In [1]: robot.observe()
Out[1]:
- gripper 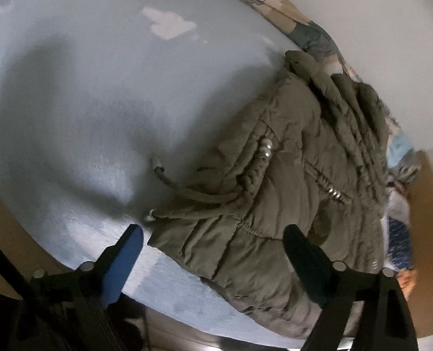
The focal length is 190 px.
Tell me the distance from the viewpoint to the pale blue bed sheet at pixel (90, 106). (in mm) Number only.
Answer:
131
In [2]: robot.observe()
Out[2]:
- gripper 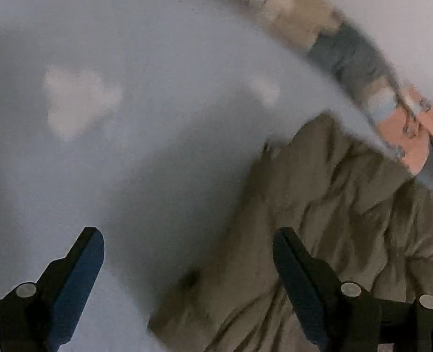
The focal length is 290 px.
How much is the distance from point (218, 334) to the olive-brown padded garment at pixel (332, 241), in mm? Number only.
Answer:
121
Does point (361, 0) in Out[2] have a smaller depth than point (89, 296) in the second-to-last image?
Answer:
no
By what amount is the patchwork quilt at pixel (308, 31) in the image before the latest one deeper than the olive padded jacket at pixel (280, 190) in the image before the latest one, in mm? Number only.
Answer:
375
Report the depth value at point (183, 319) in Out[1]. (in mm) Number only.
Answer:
141
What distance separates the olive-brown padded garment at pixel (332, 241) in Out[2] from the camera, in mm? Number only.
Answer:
219
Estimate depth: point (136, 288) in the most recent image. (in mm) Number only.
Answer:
216
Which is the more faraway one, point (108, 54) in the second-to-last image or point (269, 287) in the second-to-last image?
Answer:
point (108, 54) in the second-to-last image
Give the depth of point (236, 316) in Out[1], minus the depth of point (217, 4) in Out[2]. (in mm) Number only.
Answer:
-422
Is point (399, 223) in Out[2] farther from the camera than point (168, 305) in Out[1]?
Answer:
yes
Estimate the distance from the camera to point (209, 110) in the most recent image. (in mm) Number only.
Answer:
368
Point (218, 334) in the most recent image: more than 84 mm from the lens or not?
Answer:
yes
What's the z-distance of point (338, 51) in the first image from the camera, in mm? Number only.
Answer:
559
